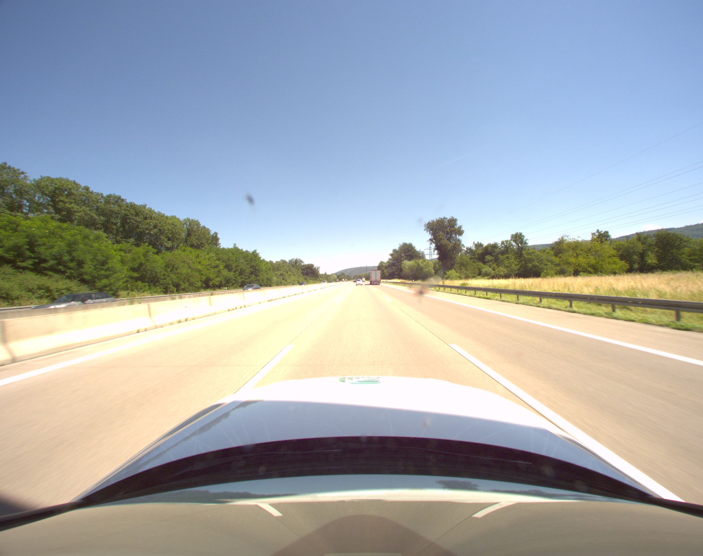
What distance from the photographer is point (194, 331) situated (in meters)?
8.08

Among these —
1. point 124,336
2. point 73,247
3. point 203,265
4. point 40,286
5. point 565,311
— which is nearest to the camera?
point 124,336

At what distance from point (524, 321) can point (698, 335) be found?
363cm

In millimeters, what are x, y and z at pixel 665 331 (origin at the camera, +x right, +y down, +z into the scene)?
(8217, 1439, 6983)

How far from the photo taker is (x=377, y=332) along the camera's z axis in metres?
7.36

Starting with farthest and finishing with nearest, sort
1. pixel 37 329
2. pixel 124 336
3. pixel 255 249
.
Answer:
pixel 255 249 → pixel 124 336 → pixel 37 329

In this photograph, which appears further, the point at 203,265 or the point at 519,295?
the point at 203,265

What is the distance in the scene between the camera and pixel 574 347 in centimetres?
557

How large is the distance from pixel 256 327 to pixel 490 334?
7.01 m

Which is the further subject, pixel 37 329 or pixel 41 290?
pixel 41 290

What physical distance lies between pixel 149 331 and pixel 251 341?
13.7ft

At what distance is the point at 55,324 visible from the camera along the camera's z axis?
6.03 meters

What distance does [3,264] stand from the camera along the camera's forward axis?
27361mm

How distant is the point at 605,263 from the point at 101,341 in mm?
63275

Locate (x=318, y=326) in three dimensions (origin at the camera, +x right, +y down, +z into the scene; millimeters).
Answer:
(-1214, 1601, 8518)

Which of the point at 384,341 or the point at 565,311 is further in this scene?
the point at 565,311

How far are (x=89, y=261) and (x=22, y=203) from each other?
5980 centimetres

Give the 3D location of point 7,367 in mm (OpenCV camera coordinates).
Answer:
(-6430, 1654, 4846)

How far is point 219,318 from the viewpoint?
35.2ft

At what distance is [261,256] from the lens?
74481 mm

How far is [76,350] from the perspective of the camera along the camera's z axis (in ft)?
19.6

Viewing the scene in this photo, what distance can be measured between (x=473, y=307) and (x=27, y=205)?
99.6 metres

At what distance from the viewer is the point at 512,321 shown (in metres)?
8.89
